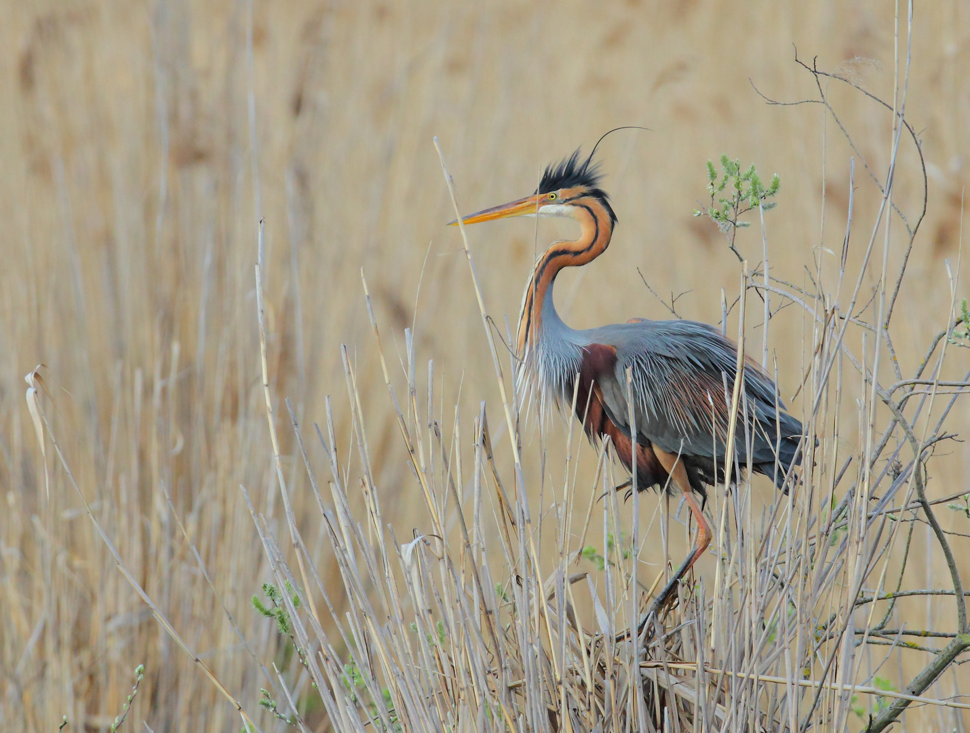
the purple heron camera range (feet):
7
